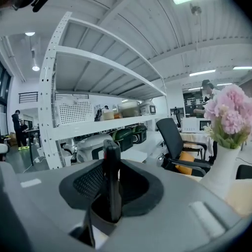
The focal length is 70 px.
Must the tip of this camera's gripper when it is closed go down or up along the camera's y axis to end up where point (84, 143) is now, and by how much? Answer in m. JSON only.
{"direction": "down", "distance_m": 0.097}

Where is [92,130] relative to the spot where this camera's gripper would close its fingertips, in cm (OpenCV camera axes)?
(-13.5, -2.9, 22.6)

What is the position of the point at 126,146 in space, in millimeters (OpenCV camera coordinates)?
(6, 239, 885)

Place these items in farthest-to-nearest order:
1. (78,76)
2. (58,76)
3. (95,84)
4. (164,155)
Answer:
(164,155) > (95,84) > (78,76) > (58,76)

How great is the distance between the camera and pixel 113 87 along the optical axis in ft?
3.04

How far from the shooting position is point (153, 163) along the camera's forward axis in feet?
3.12

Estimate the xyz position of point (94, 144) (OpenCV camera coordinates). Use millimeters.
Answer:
(-243, 146, 535)

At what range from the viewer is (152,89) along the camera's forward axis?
1.10m

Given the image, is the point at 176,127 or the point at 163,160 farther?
the point at 163,160

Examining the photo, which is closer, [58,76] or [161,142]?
[58,76]

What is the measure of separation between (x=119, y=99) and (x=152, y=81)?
277.0 cm

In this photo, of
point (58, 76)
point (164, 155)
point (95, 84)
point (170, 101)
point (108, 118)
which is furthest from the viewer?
point (170, 101)

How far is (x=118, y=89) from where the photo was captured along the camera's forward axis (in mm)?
1025

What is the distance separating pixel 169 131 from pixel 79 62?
39.46 inches

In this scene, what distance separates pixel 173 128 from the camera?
2.807 feet

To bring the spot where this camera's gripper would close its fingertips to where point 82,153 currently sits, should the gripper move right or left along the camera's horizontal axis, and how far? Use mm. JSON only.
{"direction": "left", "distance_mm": 309}

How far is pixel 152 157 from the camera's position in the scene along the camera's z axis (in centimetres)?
93.6

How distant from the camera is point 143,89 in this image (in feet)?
3.60

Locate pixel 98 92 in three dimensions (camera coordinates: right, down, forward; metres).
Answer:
(-0.386, -0.487, 0.972)

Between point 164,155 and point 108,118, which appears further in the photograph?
point 164,155

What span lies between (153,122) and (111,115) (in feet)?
4.75

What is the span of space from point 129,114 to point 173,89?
438.3 centimetres

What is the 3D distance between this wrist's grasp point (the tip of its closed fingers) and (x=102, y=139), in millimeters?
543

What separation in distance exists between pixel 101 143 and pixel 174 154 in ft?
2.21

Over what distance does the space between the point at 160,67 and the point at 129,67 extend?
236.7 cm

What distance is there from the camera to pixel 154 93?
1.32 meters

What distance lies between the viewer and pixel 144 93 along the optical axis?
1292mm
